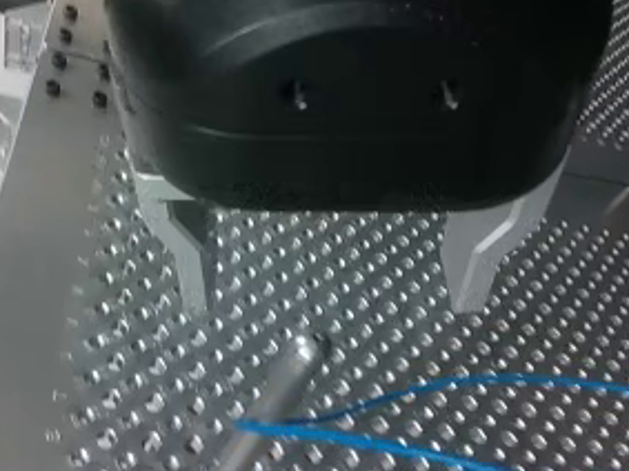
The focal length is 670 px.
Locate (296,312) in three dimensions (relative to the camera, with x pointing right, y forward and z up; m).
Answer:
(-0.010, 0.388, -0.044)

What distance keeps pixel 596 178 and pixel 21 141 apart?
1.541 feet

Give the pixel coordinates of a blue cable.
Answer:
(485, 378)

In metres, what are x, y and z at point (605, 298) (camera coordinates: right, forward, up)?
(0.212, 0.504, -0.047)

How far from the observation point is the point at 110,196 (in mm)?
395

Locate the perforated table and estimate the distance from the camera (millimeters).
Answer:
(585,303), 488 millimeters

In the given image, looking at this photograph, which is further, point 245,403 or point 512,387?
point 512,387

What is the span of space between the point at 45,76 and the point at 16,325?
0.193 meters

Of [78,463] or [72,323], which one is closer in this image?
[78,463]

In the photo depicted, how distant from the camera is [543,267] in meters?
0.497

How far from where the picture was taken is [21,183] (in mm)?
377

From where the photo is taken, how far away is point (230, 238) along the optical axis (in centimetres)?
40.7

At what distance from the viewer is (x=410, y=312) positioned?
42.1cm

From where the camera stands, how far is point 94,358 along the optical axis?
32.4 centimetres

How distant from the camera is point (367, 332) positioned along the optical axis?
1.316 feet

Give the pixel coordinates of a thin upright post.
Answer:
(263, 407)

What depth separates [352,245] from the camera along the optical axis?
44.1 cm

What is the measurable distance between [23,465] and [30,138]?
7.96 inches

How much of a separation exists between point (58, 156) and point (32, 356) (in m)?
0.137

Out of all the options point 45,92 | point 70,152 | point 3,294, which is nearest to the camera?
point 3,294
